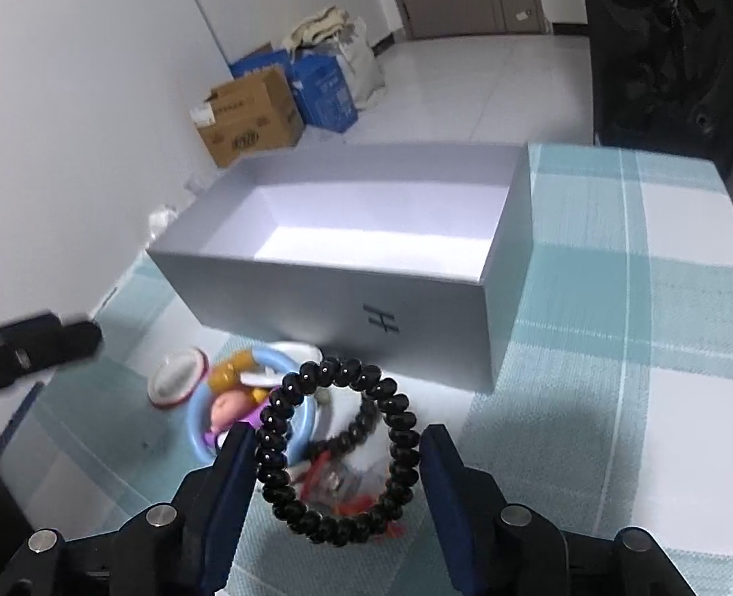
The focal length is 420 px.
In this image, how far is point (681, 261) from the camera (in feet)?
0.583

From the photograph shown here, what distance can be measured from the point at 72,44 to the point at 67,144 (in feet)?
0.923

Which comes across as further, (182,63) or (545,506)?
(182,63)

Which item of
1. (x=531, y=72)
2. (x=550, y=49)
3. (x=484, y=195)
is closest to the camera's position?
(x=484, y=195)

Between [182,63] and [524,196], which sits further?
[182,63]

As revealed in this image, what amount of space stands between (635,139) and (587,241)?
0.899ft

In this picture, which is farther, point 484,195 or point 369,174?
point 369,174

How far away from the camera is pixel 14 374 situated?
111 mm

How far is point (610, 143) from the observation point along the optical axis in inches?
16.31

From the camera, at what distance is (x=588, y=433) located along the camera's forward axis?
5.49 inches

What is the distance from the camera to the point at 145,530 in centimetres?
6.2

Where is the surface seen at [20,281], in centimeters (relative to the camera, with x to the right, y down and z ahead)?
(-83.3, -5.6, 76.6)

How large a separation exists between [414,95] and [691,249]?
5.142 feet

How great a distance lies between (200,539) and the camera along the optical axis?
6.4cm

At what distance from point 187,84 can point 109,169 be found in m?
0.381

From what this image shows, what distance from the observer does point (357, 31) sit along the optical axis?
1.370 meters

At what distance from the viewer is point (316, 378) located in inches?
4.81

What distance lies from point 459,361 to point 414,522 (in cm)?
6.2

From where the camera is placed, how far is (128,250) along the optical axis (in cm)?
104.1

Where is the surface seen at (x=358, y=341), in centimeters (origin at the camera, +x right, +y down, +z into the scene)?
(-0.3, 1.9, 17.8)

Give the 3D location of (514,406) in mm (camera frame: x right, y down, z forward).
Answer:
(60, 42, 158)

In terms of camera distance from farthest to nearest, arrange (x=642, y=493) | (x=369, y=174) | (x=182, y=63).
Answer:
(x=182, y=63) > (x=369, y=174) > (x=642, y=493)

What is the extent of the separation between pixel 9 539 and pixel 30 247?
2.963ft
